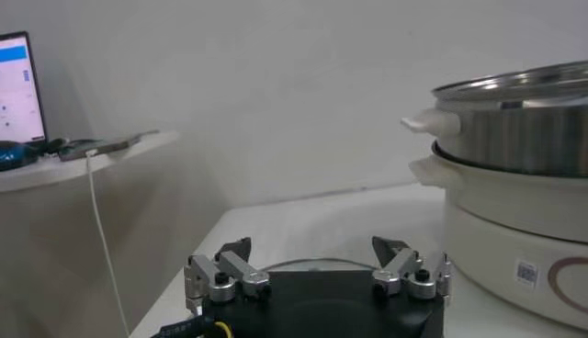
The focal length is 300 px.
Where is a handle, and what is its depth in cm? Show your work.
Position in the image: (437, 122)
Edge pixels: (408, 117), (460, 127)
Span in pixels = sqrt((460 - 408)**2 + (127 - 117)**2) = 53 px
Physical span ~ 5.8 cm
Depth = focal length * physical span / span in pixels = 300 * 5.8 / 53 = 32.8 cm
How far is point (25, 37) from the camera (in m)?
0.61
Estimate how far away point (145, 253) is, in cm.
80.6
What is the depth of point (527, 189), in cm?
25.0
